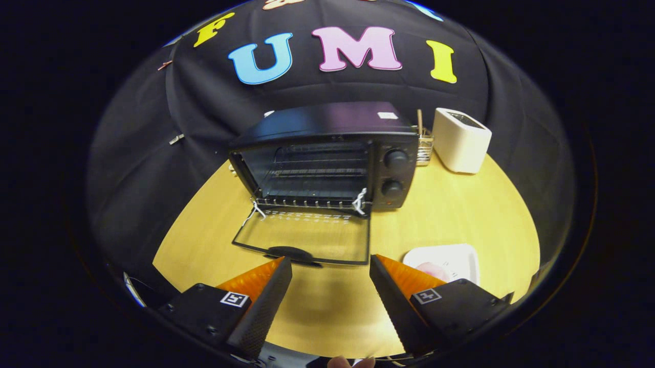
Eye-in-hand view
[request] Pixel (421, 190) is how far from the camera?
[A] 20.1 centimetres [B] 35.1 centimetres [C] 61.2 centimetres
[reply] [B]
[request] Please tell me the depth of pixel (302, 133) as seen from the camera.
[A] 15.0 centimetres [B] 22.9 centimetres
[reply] [B]
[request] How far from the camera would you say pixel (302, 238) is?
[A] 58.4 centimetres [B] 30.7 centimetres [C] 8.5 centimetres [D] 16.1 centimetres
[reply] [B]
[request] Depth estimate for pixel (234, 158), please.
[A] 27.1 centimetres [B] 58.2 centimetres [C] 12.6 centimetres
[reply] [A]
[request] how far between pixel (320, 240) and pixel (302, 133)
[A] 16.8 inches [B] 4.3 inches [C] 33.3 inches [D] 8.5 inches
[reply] [D]
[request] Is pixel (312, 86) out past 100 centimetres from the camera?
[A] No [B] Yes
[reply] [A]
